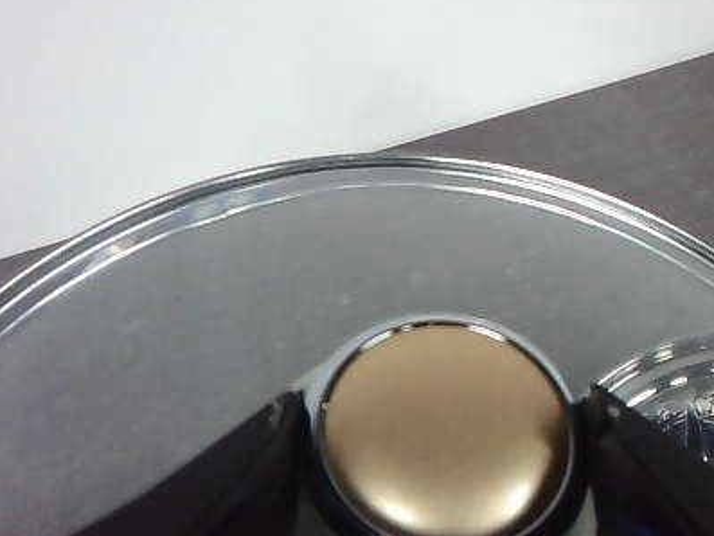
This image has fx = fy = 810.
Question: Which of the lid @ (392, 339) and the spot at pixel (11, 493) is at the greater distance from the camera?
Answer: Farther: the spot at pixel (11, 493)

